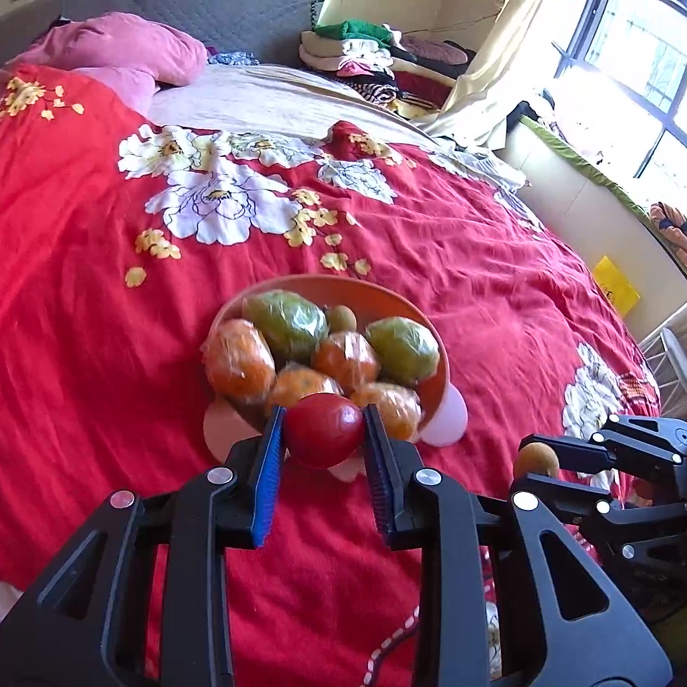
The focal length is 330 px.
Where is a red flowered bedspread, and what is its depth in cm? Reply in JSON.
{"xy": [58, 317], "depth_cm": 17.1}
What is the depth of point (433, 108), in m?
1.38
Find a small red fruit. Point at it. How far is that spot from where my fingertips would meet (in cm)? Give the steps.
Where the fingertips would meet: at (321, 423), depth ≈ 13.1 cm
Small red fruit: at (324, 429), depth ≈ 10.9 cm
Ahead = object depth − fingertip depth = 10.9 − 13.1 = -2.2 cm
Right of the fingertips ≈ 0.1 cm
Down from the fingertips ≈ -0.3 cm
Distance = √(ahead² + right² + down²) = √((-2.2)² + 0.1² + (-0.3)²) = 2.2 cm
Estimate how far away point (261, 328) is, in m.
0.19
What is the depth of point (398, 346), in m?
0.20
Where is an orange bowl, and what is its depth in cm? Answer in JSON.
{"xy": [391, 296], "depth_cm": 24.2}
